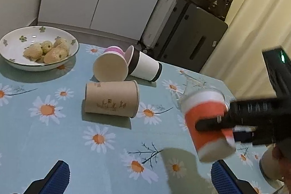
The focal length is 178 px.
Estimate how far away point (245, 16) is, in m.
1.022
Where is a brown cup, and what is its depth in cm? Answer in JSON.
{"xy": [110, 99], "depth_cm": 28.5}
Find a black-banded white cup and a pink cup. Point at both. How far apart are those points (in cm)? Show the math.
Black-banded white cup: at (145, 64), depth ≈ 41.2 cm
Pink cup: at (112, 64), depth ≈ 35.7 cm
Offset in the image plane ≈ 7.2 cm
Depth offset = 41.2 - 35.7 = 5.5 cm
Distance = sqrt(offset in the image plane^2 + depth offset^2) = sqrt(7.2^2 + 5.5^2) = 9.1 cm
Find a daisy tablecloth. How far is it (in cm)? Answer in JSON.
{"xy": [25, 138], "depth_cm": 22.2}
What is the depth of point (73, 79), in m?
0.353
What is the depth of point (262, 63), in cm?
95.6
